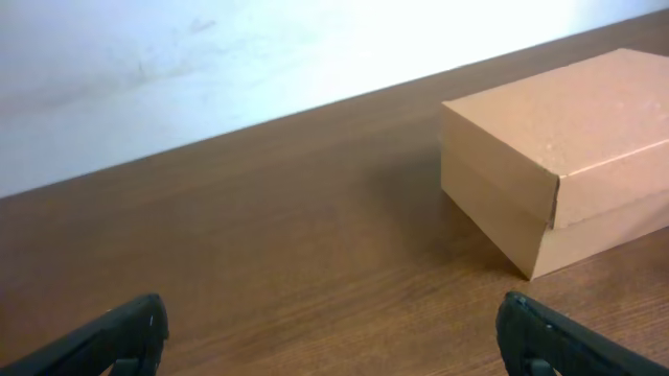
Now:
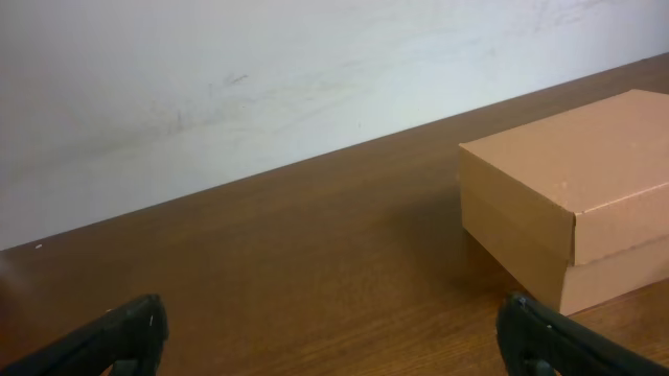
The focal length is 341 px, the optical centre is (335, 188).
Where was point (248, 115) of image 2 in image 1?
[217, 67]
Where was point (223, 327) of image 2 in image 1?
[194, 291]
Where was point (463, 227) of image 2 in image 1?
[442, 188]
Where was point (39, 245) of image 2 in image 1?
out of view
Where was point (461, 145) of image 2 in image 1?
[444, 103]
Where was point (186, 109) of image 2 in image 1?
[148, 58]
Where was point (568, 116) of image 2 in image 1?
[554, 74]
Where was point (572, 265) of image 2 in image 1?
[550, 229]
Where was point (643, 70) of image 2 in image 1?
[626, 30]
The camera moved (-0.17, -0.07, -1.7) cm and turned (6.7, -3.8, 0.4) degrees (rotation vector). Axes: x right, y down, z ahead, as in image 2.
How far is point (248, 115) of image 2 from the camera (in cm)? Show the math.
Match in image 1: (217, 67)
Lens distortion: small
With the camera's turn undone = (217, 67) rotated by (-6.7, 3.8, -0.4) degrees = (245, 113)
Disparity in x = 245 - 248 = -3 px, too small to triangulate
Depth ≈ 58.7 cm
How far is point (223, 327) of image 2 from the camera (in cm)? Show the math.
Match in image 1: (194, 291)
Lens distortion: small
With the camera's turn undone = (194, 291) rotated by (-6.7, 3.8, -0.4) degrees = (215, 334)
Disparity in x = 215 - 223 = -8 px, too small to triangulate
Depth ≈ 33.2 cm
